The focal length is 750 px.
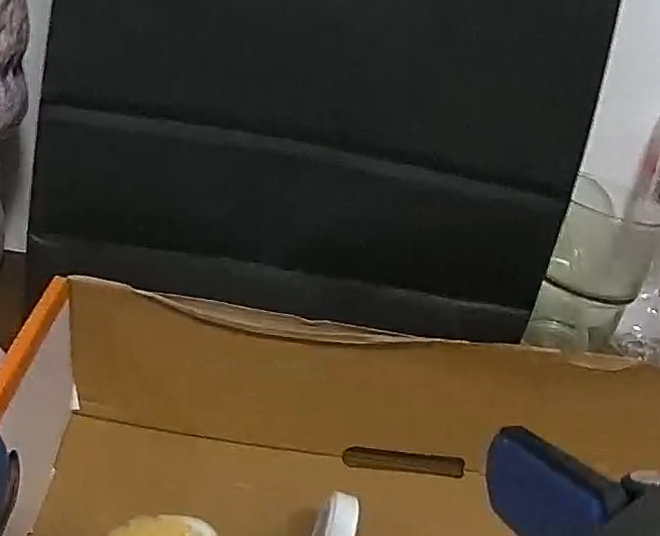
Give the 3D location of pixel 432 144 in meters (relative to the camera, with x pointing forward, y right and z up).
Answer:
(0.335, 0.047, 0.055)

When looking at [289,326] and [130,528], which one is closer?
[130,528]

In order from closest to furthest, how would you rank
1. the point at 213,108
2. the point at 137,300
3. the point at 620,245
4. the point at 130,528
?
1. the point at 130,528
2. the point at 137,300
3. the point at 213,108
4. the point at 620,245

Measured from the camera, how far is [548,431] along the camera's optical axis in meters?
0.337

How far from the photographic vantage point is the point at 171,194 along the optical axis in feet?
1.110

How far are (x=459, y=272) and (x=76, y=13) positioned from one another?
21.3cm

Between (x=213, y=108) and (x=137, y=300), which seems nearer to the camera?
(x=137, y=300)

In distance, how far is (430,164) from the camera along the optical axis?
339 millimetres

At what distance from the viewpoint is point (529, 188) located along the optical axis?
1.123ft

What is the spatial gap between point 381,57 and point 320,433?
168mm

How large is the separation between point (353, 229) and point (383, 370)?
0.235ft

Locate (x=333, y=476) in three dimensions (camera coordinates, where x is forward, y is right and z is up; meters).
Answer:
(0.325, 0.003, -0.092)

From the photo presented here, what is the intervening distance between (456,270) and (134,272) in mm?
154

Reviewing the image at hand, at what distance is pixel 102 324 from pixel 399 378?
12.7 centimetres

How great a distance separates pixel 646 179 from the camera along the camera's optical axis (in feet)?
1.521

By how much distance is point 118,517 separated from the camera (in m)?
0.275

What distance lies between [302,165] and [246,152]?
0.084ft

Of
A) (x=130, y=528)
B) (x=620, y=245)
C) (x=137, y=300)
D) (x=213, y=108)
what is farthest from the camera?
(x=620, y=245)

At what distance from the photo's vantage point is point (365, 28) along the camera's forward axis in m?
0.315

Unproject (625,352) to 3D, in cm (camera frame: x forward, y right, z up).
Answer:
(47.3, 19.7, -5.6)

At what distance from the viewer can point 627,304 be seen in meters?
0.441

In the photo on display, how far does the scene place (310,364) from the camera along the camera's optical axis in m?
0.315
